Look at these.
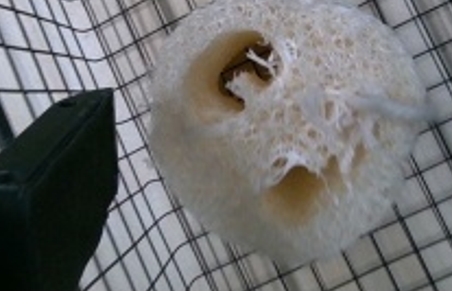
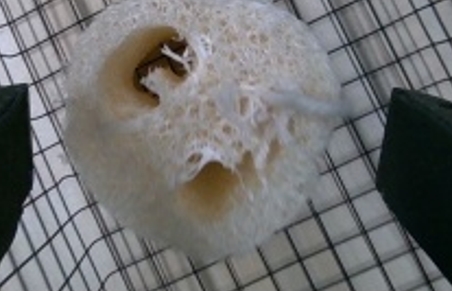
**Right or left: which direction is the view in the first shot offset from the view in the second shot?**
left

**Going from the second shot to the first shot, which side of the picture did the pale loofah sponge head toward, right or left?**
right

